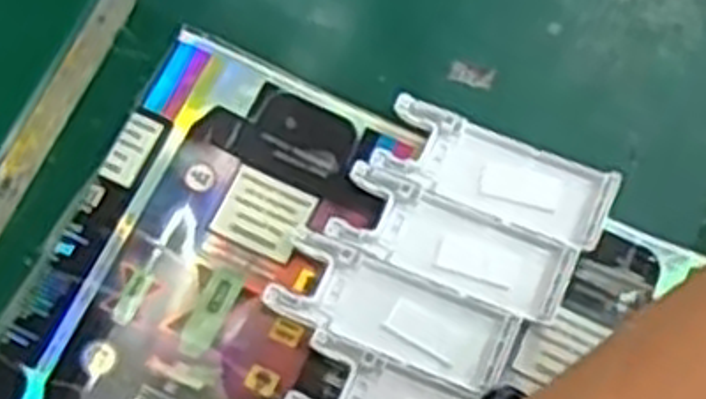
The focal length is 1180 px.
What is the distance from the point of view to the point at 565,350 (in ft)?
1.682

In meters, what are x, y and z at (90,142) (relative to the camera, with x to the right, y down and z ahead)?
(-0.122, -0.027, 0.542)

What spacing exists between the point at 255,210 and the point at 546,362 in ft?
0.479

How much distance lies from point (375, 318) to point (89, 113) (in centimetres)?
16.5

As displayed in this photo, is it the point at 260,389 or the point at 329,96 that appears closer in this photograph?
the point at 260,389

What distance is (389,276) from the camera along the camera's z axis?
52.2 centimetres

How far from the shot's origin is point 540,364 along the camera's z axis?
51.0 centimetres

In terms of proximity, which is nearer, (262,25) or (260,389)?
(260,389)

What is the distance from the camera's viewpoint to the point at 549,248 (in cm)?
52.6

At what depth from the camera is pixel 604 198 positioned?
0.531m

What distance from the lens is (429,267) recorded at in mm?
523

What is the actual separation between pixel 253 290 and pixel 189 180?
0.194ft

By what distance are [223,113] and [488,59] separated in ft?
0.425

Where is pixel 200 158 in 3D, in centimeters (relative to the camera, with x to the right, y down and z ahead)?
(-7.1, -1.9, 54.2)

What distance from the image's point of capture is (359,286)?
1.703 feet

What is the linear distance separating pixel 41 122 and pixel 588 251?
259mm

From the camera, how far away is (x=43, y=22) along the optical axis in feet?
5.747

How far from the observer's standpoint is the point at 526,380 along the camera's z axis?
50.6cm

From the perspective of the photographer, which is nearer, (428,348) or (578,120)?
(428,348)

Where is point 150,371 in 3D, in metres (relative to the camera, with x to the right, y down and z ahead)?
(-0.088, 0.075, 0.507)

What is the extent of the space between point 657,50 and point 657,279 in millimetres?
116
